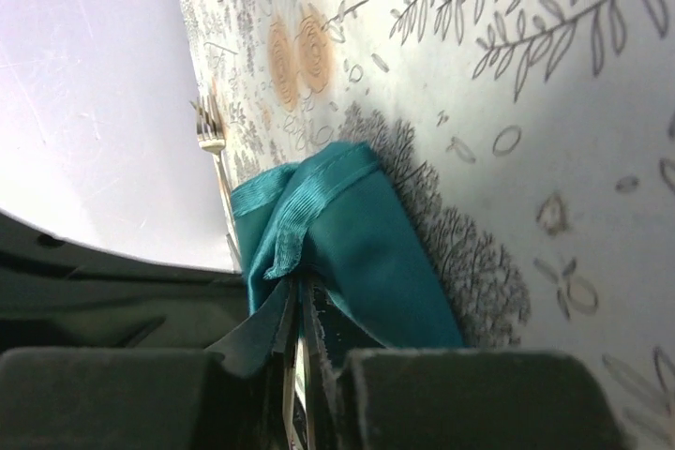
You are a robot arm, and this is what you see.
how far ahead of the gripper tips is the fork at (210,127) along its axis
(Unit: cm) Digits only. 26.8
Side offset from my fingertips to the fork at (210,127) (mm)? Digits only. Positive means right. -94
